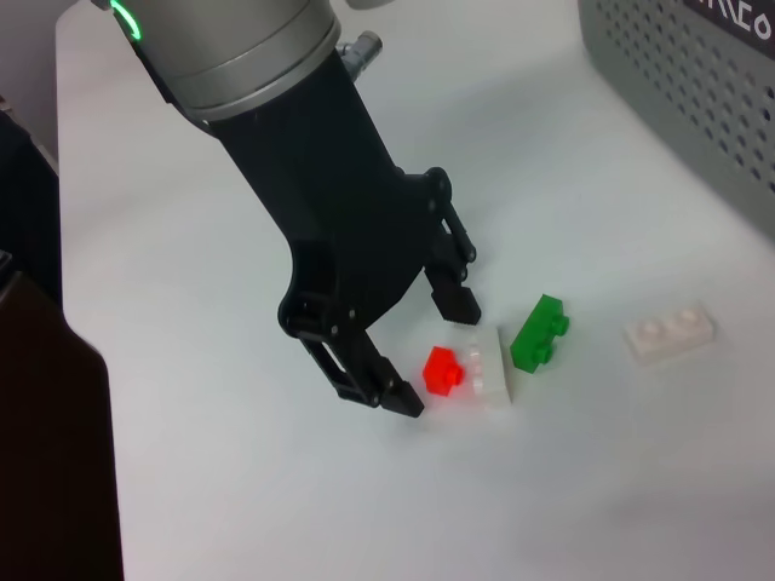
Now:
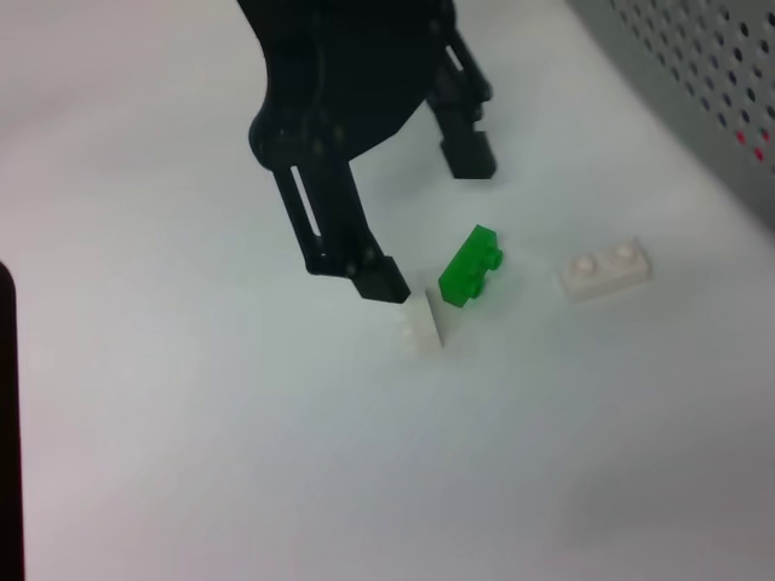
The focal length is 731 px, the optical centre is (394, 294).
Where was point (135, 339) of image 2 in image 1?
[222, 414]
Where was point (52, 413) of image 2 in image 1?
[148, 487]
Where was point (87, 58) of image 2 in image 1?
[163, 155]
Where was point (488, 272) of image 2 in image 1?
[556, 338]
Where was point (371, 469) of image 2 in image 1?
[457, 532]
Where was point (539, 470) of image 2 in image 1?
[624, 528]
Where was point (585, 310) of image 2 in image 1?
[655, 370]
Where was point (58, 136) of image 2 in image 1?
[140, 227]
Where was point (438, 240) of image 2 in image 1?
[505, 308]
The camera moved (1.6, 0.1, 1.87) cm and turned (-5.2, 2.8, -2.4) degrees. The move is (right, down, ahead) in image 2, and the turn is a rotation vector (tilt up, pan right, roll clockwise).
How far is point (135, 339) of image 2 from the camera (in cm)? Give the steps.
In image 1: (222, 414)
Lens distortion: small
With the camera's turn undone = (222, 414) rotated by (5.2, -2.8, 2.4) degrees = (182, 340)
Disparity in x = 182 - 135 = 47 px
Pixels from centre = 182 - 394 = -212 px
Depth = (focal length * move right - pixels from centre * move ahead) / disparity = (731 * 1.6 - (-212) * 1.87) / 47 = (1169.6 - (-396.44)) / 47 = 1566.04 / 47 = 33.3 cm
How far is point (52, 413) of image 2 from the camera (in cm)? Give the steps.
In image 1: (148, 487)
Lens distortion: small
With the camera's turn undone = (148, 487) rotated by (5.2, -2.8, 2.4) degrees = (106, 409)
Disparity in x = 106 - 52 = 54 px
Pixels from centre = 106 - 394 = -288 px
Depth = (focal length * move right - pixels from centre * move ahead) / disparity = (731 * 1.6 - (-288) * 1.87) / 54 = (1169.6 - (-538.56)) / 54 = 1708.16 / 54 = 31.6 cm
